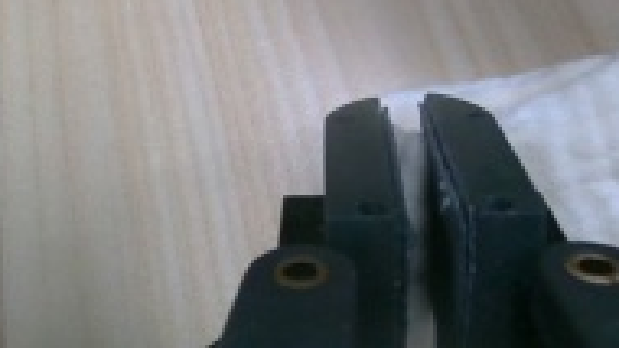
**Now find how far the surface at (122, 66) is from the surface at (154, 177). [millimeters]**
It's about 25 mm.

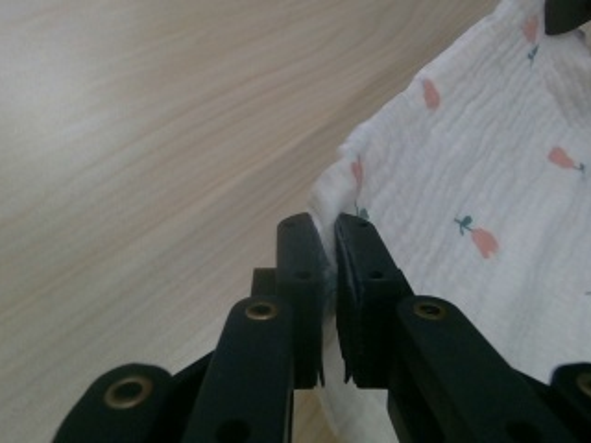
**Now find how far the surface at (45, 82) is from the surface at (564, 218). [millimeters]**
It's about 298 mm.

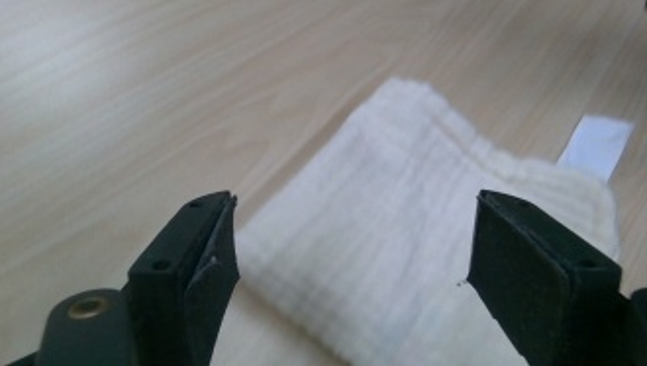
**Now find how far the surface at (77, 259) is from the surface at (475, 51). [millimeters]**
It's about 283 mm.

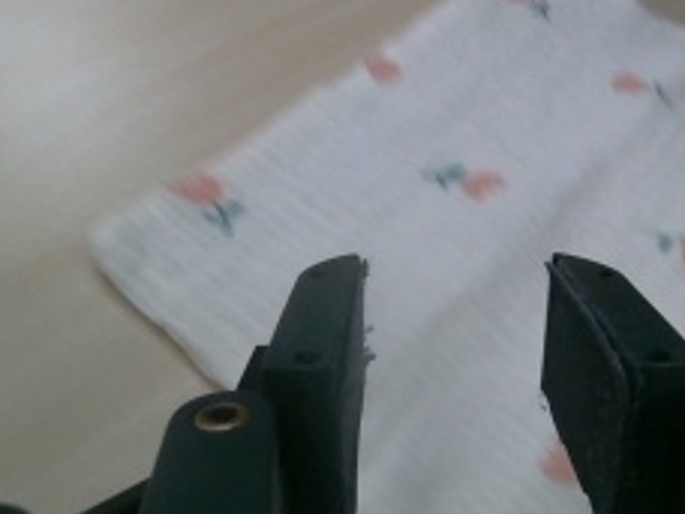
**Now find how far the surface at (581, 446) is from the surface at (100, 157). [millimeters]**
It's about 214 mm.

